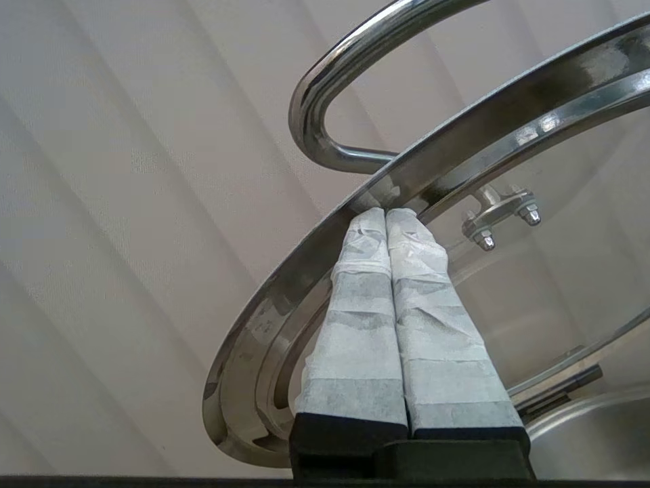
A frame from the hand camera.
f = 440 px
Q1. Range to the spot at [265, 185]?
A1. From the lens, the spot at [265, 185] is about 32.7cm away.

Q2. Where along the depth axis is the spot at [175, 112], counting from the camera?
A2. The camera sees the spot at [175, 112] at a depth of 31.2cm.

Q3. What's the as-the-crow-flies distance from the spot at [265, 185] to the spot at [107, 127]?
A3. From the spot at [265, 185] to the spot at [107, 127] it is 11.4cm.

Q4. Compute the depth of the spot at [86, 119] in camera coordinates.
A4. The spot at [86, 119] sits 31.1cm from the camera.

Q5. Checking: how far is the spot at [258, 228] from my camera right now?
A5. The spot at [258, 228] sits 33.4cm from the camera.

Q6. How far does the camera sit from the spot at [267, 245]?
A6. The z-distance from the camera to the spot at [267, 245] is 33.8cm.

